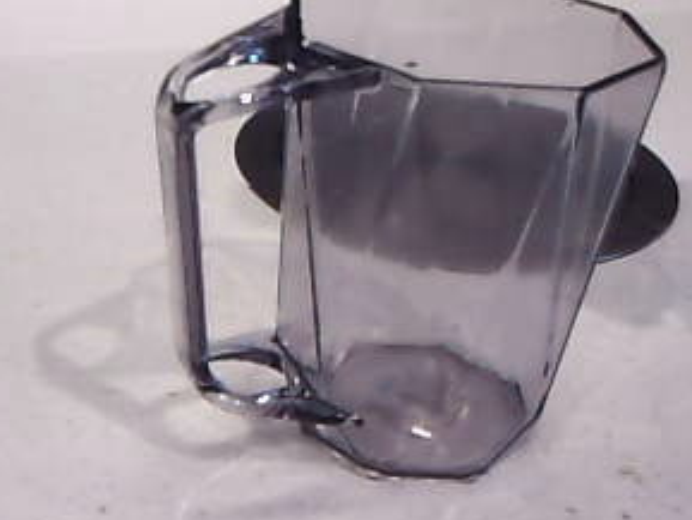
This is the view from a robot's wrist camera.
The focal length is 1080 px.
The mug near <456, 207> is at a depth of 22.0 centimetres.
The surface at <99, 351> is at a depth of 29.4 centimetres.
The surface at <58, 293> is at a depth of 31.7 centimetres.
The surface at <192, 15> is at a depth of 56.0 centimetres.
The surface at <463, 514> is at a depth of 25.1 centimetres.
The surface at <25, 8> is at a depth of 54.6 centimetres.
